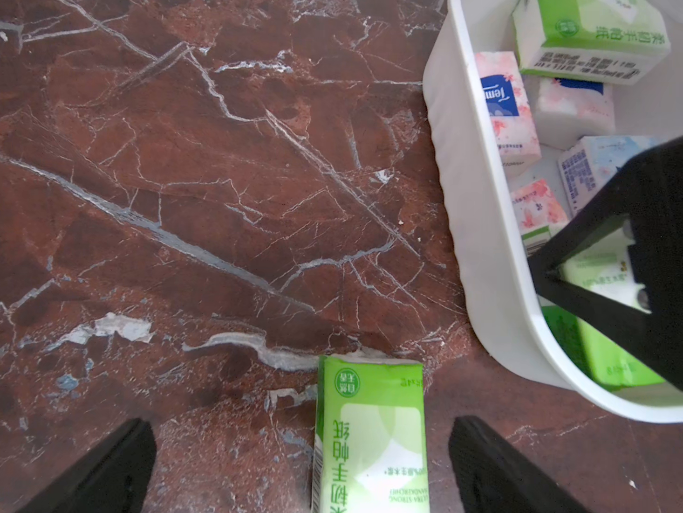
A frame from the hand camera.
How far forward until the jaws are level with the white storage box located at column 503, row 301 in centimeters? Use a full sentence. Depth-wise, along the approach, the white storage box lies in front of the fingers by 6.1 cm.
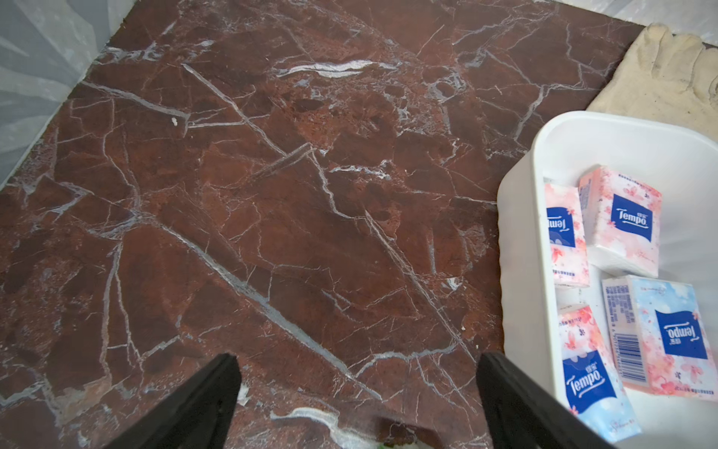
How far forward until the jaws are level with the marble located at column 248, row 200 in centimeters? Use a full sentence. Depth-wise, along the approach, the marble located at column 248, row 200 lies in front of the fingers by 13.6 cm.
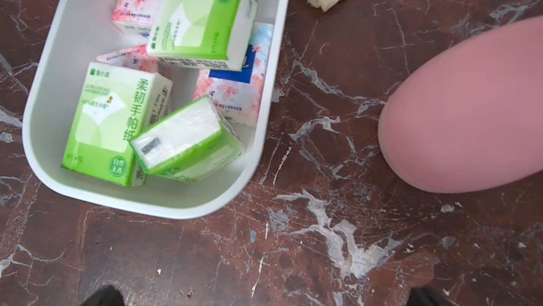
How far forward until the jaws are level with the pink spray bottle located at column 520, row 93 in centimeters? Use a full sentence. Depth-wise, along the approach, the pink spray bottle lies in front of the fingers by 4.9 cm.
